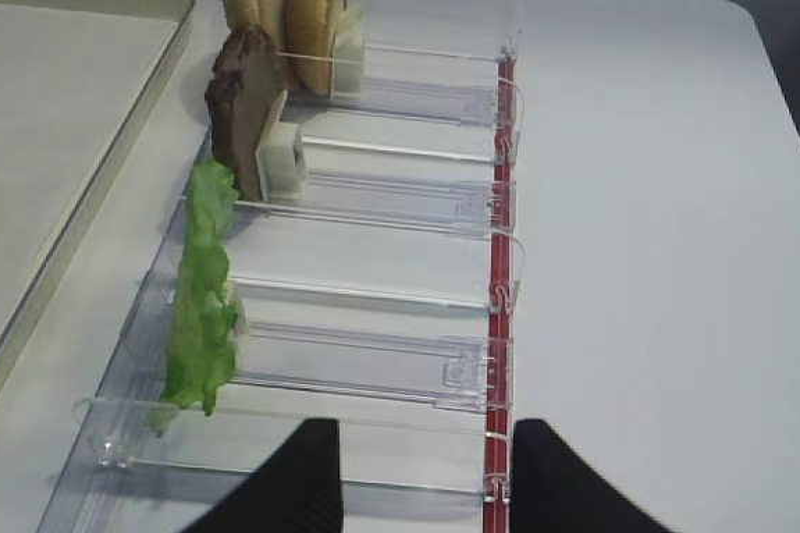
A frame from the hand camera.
1. In a straight line, how far is the red strip located at x=500, y=362 from the fingertips? Tell me briefly.
The gap is 222mm.
